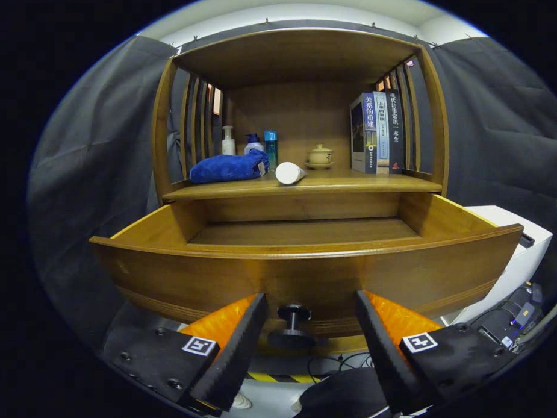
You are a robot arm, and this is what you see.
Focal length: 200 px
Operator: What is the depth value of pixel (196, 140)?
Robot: Around 48 centimetres.
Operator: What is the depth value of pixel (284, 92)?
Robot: Around 60 centimetres.
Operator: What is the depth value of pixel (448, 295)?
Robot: Around 13 centimetres.
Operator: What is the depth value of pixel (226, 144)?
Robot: Around 63 centimetres.
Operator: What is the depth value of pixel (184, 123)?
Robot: Around 39 centimetres.
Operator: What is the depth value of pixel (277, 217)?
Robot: Around 50 centimetres.
